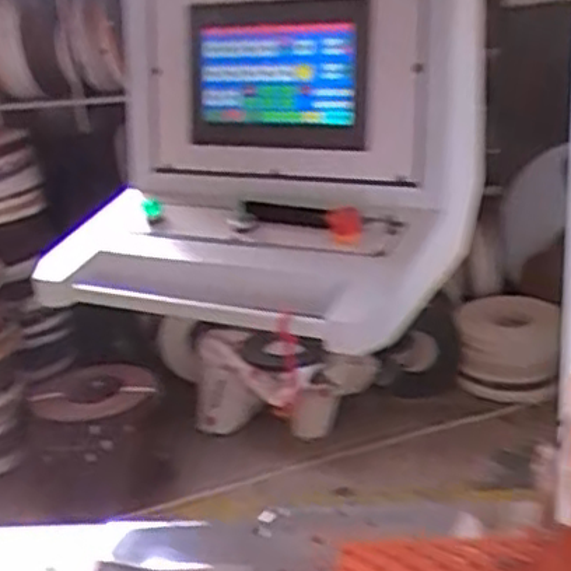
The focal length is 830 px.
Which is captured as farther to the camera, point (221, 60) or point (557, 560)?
point (221, 60)

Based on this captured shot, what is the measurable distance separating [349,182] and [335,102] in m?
0.104

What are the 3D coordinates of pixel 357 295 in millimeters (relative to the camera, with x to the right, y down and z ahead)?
(80, 12, 918)

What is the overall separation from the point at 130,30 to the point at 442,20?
1.501 feet

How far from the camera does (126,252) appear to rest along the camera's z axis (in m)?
1.092

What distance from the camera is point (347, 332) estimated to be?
0.869 m

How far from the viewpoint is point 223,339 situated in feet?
9.033

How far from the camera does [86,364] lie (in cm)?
267.0

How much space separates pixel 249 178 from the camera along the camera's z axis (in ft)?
3.696

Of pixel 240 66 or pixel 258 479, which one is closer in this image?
pixel 240 66

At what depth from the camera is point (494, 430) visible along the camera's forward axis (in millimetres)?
2769

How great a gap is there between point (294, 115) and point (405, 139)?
0.153m

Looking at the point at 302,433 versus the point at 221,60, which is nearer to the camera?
the point at 221,60

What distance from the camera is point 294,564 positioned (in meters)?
0.910

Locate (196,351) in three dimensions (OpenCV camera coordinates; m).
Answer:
(-0.306, 0.228, 2.851)

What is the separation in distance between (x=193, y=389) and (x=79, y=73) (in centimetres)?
114.4

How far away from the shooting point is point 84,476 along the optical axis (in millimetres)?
2504

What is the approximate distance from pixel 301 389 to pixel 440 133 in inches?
65.98

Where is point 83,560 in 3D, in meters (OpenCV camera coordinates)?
(-0.228, 0.310, 0.938)

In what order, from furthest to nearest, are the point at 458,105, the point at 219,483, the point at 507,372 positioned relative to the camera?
the point at 507,372 > the point at 219,483 > the point at 458,105

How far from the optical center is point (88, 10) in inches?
102.61

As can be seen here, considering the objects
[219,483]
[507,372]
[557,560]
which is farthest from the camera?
[507,372]

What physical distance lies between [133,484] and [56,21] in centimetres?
152.4
